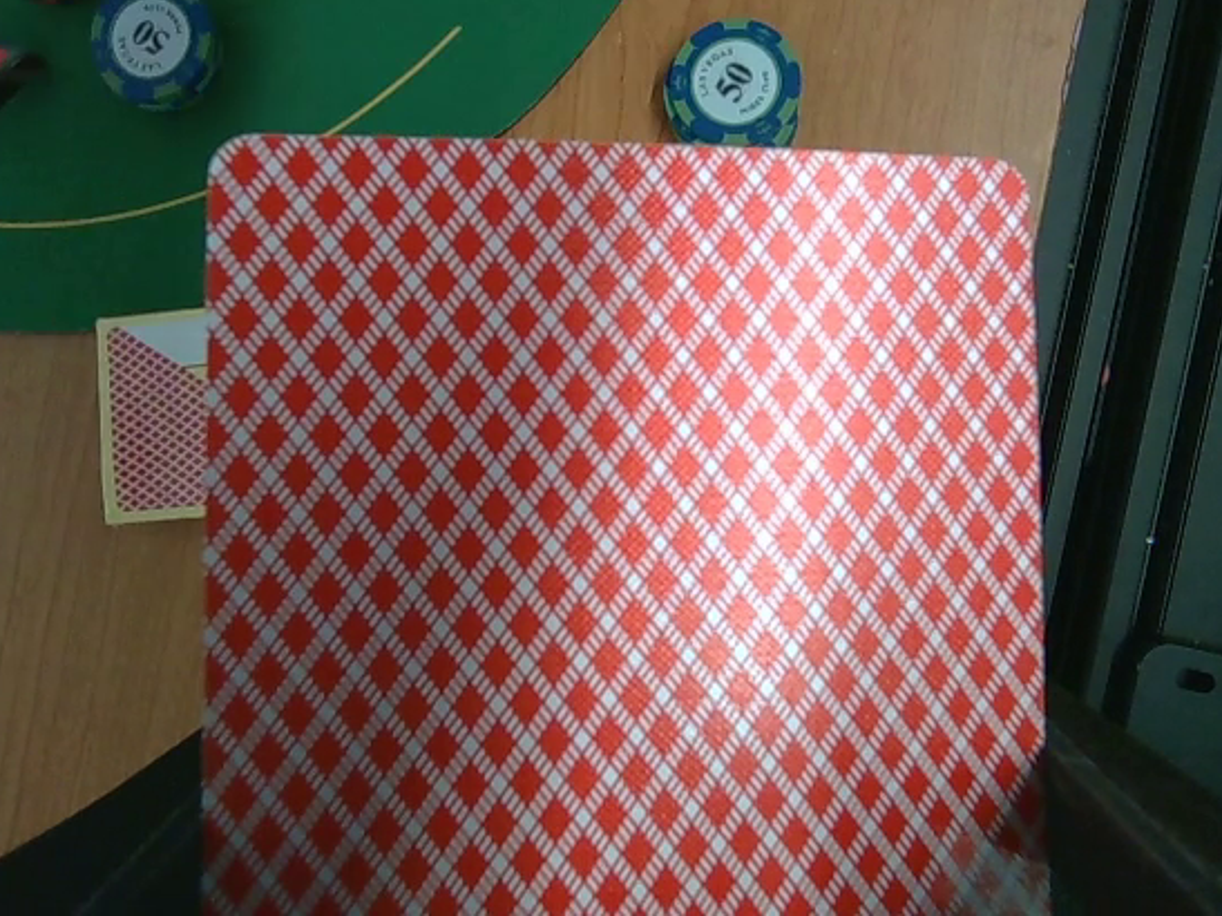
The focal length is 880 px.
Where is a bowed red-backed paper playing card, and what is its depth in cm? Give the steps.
Position in the image: (626, 485)
Edge pixels: (211, 525), (1037, 525)
Size in pixels = 1037 - 211 = 826 px
Real size ≈ 6.2 cm
Distance from the camera = focal length * real size / size in pixels = 880 * 6.2 / 826 = 6.6 cm
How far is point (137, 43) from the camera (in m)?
0.276
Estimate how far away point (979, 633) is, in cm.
6.7
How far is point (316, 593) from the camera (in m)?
0.061
